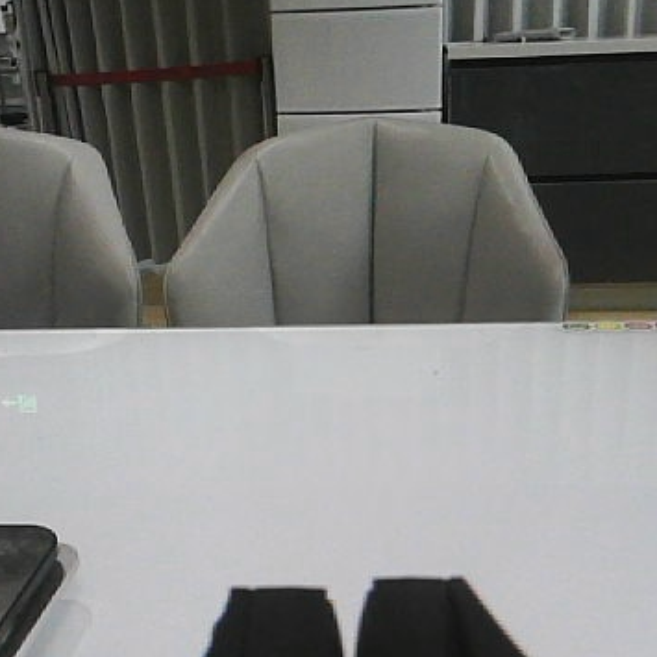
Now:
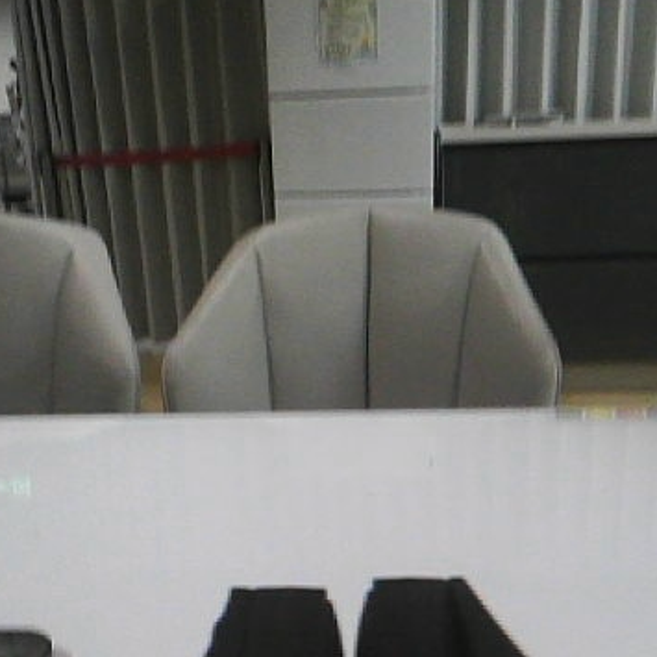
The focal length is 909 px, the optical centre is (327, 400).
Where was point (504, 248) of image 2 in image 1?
[513, 162]
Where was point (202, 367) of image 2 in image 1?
[204, 281]
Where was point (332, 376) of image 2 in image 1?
[336, 291]
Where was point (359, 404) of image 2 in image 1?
[364, 319]
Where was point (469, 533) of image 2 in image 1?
[473, 443]
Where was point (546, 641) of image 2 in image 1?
[550, 544]
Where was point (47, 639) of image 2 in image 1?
[52, 534]
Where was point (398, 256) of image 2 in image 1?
[405, 169]
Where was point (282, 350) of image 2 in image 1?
[285, 267]
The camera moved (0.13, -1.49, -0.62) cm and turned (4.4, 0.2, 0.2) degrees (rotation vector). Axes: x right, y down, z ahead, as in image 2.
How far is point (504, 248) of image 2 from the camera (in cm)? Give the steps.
Match in image 1: (513, 162)
Lens distortion: small
Without the rotation = (513, 162) rotated by (-4.4, -0.2, -0.2) degrees = (506, 235)
Disparity in y = 235 − 248 = -13 px
Pixels from centre = 235 − 400 = -165 px
Depth = (focal length × move down − pixels from centre × move ahead) ÷ disparity = (909 × (-1.49) − (-165) × (-0.62)) ÷ (-13) = (-1354.41 − 102.3) ÷ (-13) = -1456.71 ÷ (-13) = 112.1 cm
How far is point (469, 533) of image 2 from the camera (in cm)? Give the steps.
Match in image 1: (473, 443)
Lens distortion: small
Without the rotation = (473, 443) rotated by (-4.4, -0.2, -0.2) degrees = (471, 513)
Disparity in y = 513 − 533 = -20 px
Pixels from centre = 513 − 400 = 113 px
Depth = (focal length × move down − pixels from centre × move ahead) ÷ disparity = (909 × (-1.49) − 113 × (-0.62)) ÷ (-20) = (-1354.41 − (-70.06)) ÷ (-20) = -1284.35 ÷ (-20) = 64.2 cm
